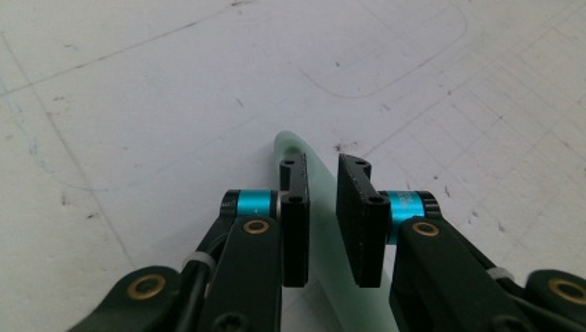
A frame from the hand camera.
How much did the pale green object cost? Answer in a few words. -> Can't tell from the photo.
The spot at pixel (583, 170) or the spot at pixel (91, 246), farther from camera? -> The spot at pixel (583, 170).
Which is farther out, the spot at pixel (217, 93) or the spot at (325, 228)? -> The spot at pixel (217, 93).
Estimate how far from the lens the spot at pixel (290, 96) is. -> 0.17 m.
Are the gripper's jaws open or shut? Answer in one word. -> Open
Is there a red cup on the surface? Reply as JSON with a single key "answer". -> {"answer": "no"}
